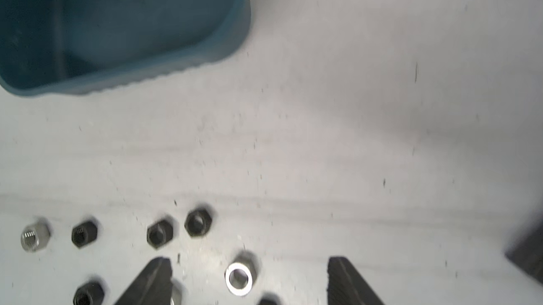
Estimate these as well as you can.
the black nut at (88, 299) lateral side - Left.
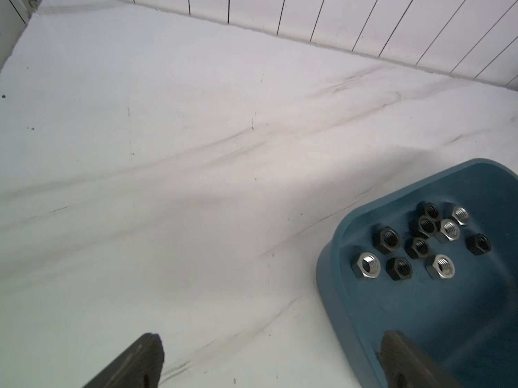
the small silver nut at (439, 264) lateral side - Right.
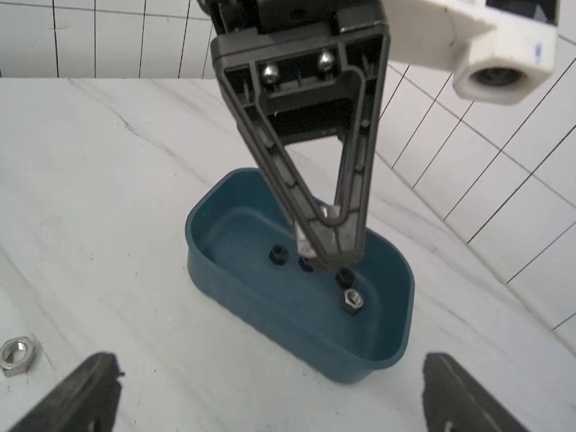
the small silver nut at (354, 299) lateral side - Right.
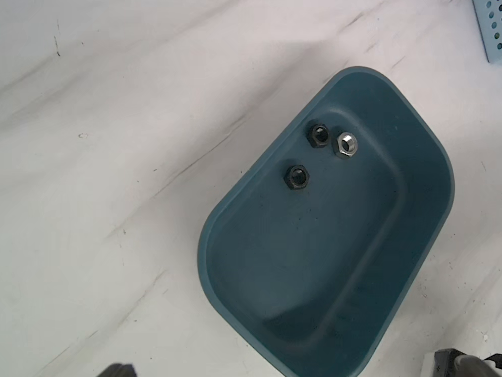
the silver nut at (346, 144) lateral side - Right.
